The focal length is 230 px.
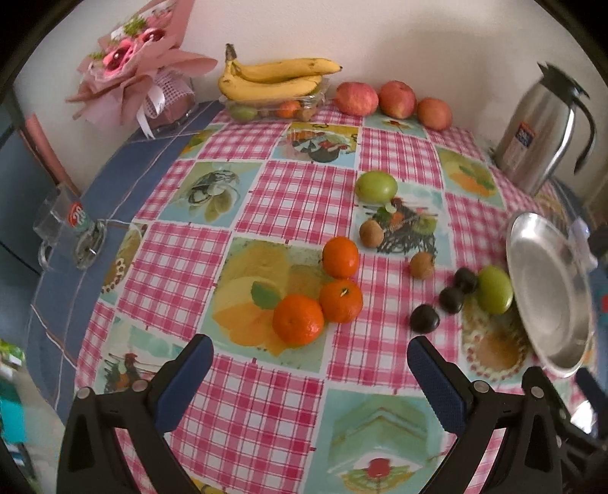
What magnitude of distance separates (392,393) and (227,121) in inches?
19.35

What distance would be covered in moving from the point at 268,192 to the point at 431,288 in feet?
0.702

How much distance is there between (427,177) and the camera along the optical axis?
277 millimetres

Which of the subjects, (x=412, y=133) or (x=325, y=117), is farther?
(x=325, y=117)

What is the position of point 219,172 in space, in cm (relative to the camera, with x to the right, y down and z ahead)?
(-12.6, -13.4, 29.2)

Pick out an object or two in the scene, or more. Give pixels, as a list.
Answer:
- glass mug [64, 227]

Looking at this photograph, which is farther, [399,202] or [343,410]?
[399,202]

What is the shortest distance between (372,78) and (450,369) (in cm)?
50.0

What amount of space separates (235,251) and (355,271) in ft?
0.400

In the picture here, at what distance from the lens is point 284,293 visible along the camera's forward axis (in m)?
0.211

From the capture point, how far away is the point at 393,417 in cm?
15.6

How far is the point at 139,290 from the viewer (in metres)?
0.213

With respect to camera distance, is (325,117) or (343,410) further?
(325,117)

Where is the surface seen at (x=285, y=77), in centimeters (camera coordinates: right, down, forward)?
(-4.0, -33.7, 31.2)

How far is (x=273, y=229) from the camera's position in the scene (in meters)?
0.242

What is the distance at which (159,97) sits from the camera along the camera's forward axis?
26.7cm

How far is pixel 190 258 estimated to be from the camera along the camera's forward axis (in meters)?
0.230

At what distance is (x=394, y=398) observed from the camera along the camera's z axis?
0.164 m
